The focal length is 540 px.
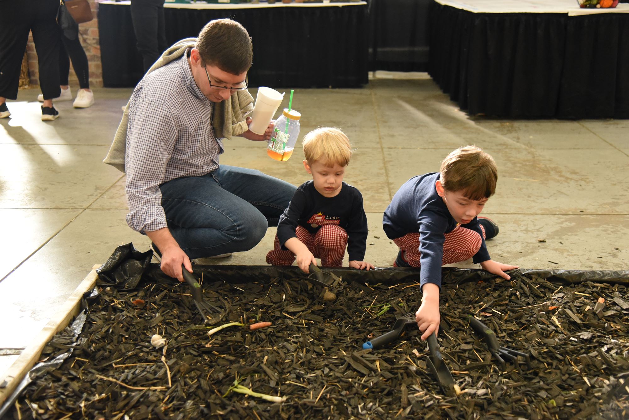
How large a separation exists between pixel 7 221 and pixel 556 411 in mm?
3001

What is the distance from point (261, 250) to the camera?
288 centimetres

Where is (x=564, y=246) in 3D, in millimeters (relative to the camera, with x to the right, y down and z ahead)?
(1324, 193, 2838)

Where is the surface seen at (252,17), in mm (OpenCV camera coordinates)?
(-785, -2417, 6738)

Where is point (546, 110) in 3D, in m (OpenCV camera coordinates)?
(2.39, -1.02, 5.50)

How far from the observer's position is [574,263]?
2656 mm

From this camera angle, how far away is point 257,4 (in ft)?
21.8

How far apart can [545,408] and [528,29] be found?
4516mm

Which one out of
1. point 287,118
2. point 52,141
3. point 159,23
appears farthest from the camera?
point 159,23

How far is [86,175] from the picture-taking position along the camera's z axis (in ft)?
12.9

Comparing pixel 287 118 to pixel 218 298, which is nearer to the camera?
pixel 218 298

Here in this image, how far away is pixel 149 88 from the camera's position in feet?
7.06

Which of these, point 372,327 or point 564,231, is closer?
point 372,327

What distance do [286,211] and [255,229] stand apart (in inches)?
6.6

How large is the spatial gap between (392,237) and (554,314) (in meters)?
0.77

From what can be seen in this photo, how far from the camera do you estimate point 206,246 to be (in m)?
2.44

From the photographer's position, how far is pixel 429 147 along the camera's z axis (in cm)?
464

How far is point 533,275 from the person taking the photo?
232 centimetres

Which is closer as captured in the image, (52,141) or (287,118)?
(287,118)

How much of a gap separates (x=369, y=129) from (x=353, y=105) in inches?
41.7

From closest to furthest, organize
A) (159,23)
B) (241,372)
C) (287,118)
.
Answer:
(241,372) < (287,118) < (159,23)

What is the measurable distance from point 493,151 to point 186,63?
3.09m

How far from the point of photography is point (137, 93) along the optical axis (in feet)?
7.20
